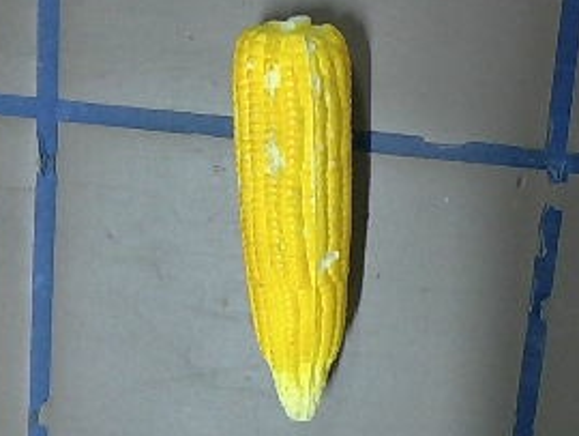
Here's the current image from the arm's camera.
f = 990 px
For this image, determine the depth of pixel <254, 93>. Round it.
around 0.42 m
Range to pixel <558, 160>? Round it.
around 0.45 m
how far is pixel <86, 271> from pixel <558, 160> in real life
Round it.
around 0.23 m
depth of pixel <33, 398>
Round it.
around 0.52 m
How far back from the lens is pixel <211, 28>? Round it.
around 0.46 m
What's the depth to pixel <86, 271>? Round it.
around 0.50 m
